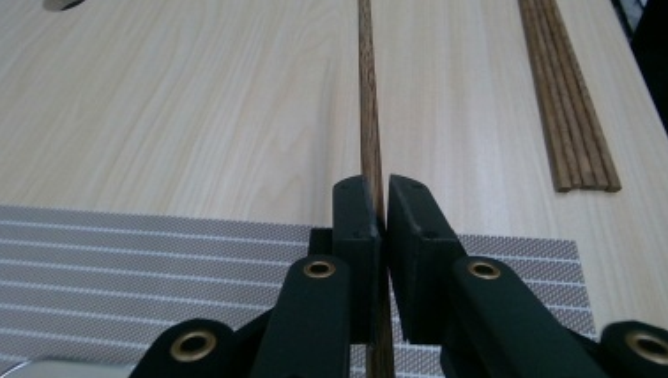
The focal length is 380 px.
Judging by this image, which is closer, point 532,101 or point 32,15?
point 532,101

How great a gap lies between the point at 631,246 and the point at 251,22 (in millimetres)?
329

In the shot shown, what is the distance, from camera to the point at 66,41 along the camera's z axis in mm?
358

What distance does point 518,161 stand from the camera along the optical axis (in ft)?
0.79

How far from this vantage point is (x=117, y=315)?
0.22m

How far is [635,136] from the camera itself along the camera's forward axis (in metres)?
0.24

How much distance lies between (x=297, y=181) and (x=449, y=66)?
0.485 ft

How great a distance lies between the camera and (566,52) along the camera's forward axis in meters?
0.28

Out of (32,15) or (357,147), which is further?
(32,15)

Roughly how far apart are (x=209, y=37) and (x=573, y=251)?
1.054 feet

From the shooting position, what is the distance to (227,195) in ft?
0.82

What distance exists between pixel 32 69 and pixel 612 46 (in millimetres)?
482

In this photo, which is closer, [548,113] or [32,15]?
[548,113]

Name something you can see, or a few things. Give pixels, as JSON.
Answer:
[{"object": "stick", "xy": [371, 103]}]

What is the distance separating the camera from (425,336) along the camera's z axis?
0.08m

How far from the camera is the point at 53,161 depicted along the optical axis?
0.926 ft

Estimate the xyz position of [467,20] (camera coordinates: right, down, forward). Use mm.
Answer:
(111, -141, 314)

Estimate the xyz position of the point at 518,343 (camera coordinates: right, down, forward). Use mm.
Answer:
(25, 21, 52)
